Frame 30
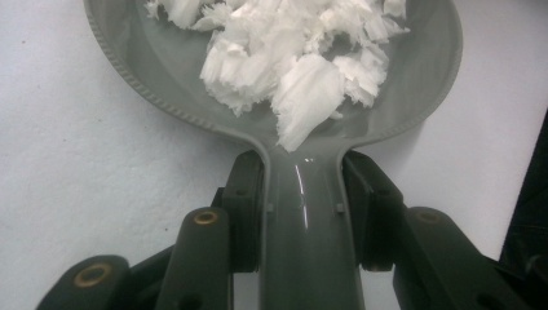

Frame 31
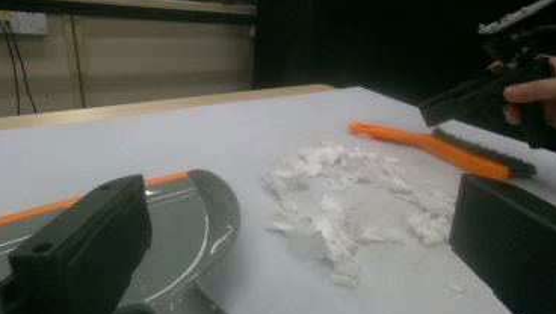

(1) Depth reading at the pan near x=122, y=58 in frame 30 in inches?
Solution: 3.9 in
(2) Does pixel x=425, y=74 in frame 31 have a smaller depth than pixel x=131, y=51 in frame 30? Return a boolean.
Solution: False
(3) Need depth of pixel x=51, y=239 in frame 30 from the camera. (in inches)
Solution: 4.3 in
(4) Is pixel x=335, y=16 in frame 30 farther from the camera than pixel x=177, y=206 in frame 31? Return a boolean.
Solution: False
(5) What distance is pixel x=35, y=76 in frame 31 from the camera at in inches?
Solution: 47.7 in
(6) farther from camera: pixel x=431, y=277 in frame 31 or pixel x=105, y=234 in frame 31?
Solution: Pixel x=431, y=277 in frame 31
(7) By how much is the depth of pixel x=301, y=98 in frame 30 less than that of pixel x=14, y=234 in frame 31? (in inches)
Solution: 4.1 in
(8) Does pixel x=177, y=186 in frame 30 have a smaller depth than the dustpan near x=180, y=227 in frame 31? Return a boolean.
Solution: True
